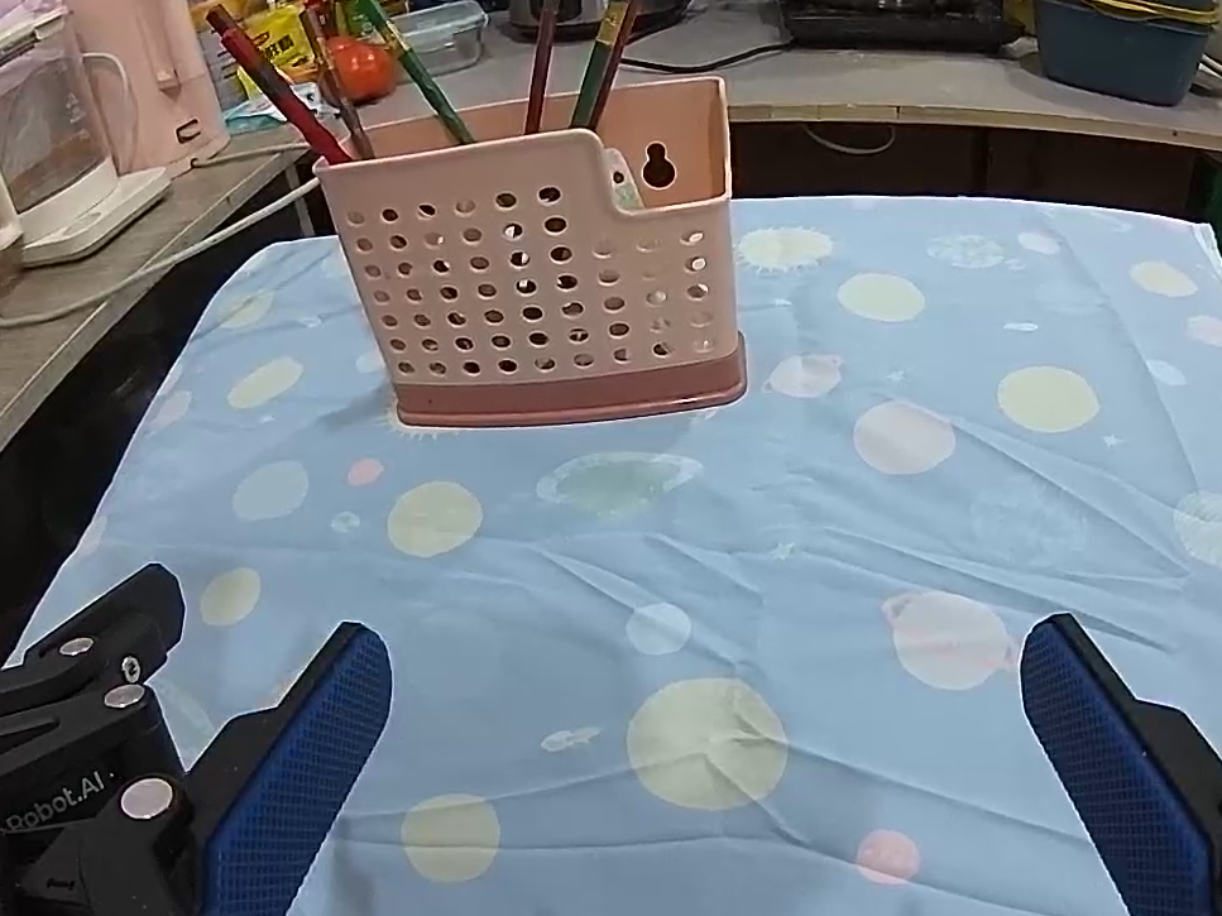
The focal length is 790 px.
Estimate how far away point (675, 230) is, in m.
0.33
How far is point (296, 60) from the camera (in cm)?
83.9
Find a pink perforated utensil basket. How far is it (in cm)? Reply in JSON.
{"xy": [516, 297], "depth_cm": 34.6}
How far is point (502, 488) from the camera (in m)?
0.35
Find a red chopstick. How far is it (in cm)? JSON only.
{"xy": [235, 39], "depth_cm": 24.9}
